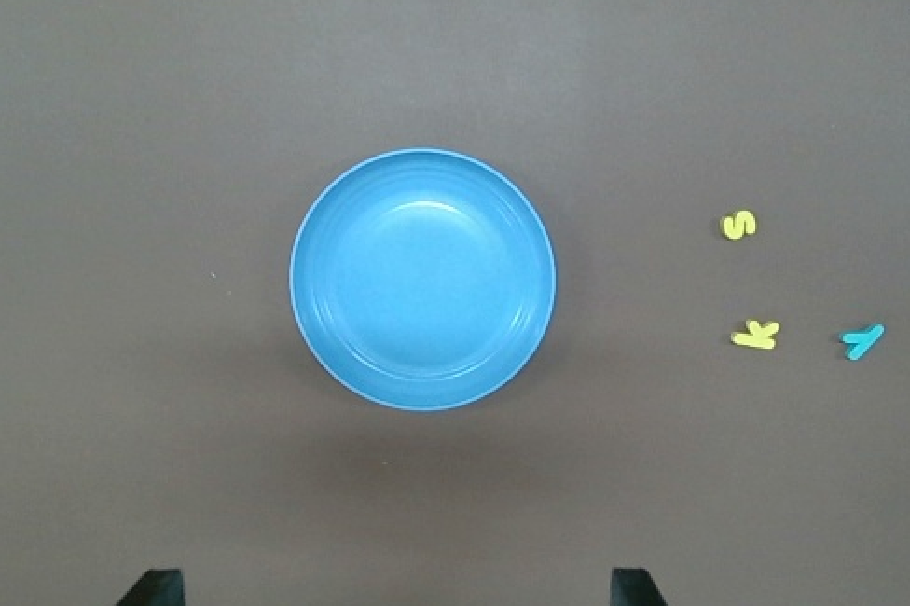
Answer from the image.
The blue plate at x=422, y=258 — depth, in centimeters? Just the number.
55.0

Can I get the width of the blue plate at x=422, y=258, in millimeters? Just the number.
197

